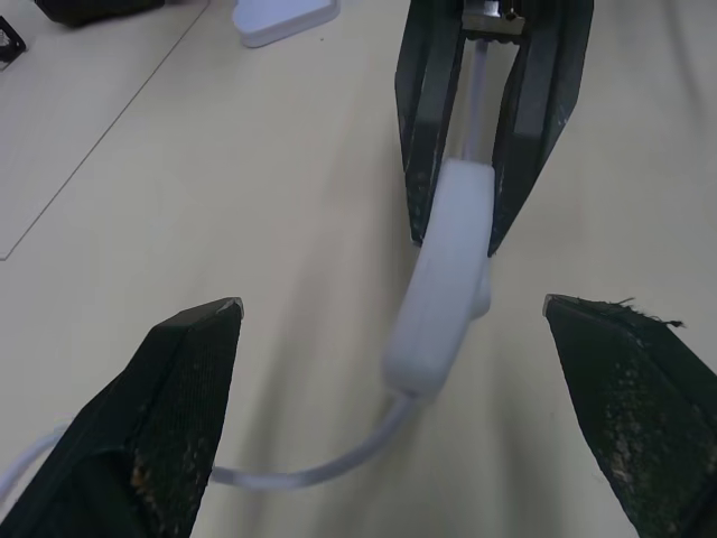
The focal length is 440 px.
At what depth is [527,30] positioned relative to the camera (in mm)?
110

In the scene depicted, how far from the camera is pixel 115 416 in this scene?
0.060 metres

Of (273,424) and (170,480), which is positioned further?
(273,424)

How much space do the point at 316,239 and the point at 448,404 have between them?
0.304 feet

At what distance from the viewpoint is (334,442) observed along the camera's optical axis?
153 mm

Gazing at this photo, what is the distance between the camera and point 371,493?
14.2 cm

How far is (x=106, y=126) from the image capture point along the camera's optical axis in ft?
0.956

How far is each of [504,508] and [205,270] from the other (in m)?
0.154

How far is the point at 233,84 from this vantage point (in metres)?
0.283

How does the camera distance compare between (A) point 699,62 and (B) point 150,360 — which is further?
(A) point 699,62

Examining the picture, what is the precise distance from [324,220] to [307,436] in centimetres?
9.6

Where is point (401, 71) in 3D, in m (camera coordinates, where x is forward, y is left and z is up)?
(0.115, -0.011, 0.052)

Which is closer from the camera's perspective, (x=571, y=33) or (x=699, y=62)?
(x=571, y=33)

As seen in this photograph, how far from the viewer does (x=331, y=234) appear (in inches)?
7.88

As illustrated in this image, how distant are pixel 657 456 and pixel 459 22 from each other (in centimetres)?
10.7

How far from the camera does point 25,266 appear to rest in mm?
238

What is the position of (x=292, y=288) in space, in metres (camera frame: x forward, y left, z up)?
(0.190, 0.028, -0.008)

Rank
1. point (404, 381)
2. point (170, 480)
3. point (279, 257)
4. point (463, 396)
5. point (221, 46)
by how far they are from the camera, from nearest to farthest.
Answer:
point (170, 480), point (404, 381), point (463, 396), point (279, 257), point (221, 46)

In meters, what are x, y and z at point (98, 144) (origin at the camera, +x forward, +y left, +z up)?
(0.283, 0.169, 0.082)

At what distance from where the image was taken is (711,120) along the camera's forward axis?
18.8 cm

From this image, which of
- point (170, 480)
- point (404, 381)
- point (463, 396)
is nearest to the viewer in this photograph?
point (170, 480)

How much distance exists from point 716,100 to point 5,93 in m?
0.469

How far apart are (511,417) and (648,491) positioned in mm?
78
